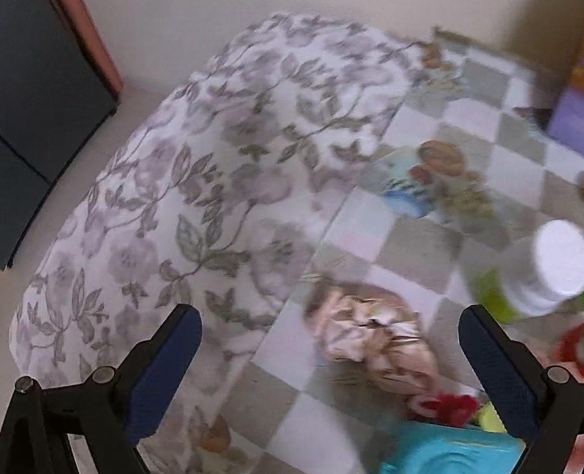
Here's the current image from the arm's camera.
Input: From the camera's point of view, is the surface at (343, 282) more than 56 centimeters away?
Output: No
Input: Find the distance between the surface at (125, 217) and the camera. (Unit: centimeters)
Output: 33.5 centimeters
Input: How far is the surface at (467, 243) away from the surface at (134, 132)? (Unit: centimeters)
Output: 42.9 centimeters
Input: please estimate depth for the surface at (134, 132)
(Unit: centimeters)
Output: 39.3 centimeters
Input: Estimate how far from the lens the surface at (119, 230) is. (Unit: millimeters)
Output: 329 millimeters
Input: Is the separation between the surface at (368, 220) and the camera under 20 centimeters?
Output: No
